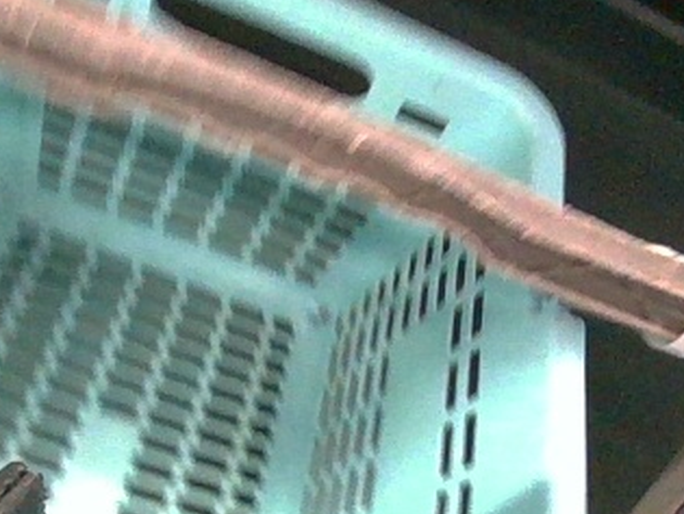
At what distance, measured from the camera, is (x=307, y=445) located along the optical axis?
48.9 cm

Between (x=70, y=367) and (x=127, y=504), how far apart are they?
78mm

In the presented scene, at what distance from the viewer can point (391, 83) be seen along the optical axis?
16.74 inches

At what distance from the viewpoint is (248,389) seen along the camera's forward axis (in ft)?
1.611

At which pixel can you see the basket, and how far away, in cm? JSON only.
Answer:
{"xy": [489, 430], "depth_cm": 35.1}

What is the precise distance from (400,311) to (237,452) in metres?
0.118

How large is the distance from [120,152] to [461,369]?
0.211 meters

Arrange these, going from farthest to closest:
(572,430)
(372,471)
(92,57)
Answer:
1. (372,471)
2. (572,430)
3. (92,57)

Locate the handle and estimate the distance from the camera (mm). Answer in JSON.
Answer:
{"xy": [274, 103], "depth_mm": 212}

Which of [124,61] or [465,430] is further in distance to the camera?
[465,430]

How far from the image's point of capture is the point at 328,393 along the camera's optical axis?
1.641 feet

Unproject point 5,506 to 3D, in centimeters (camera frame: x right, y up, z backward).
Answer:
(-3.5, -2.6, -8.9)

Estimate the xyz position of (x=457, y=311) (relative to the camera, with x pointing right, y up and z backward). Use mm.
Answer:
(54, -26, -414)

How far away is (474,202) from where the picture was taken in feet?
0.715

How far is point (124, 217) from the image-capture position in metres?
0.491

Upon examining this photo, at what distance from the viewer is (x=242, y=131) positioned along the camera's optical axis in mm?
213

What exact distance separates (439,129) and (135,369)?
0.205m

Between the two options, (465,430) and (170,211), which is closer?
(465,430)

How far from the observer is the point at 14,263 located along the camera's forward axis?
46.2 cm
